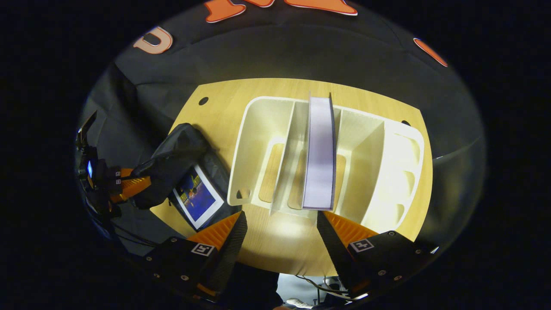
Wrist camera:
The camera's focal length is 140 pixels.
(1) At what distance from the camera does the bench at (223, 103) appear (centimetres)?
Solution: 51 centimetres
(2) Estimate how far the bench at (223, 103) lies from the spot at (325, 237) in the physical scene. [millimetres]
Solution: 600 millimetres
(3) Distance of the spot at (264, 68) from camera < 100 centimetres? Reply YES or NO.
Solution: YES
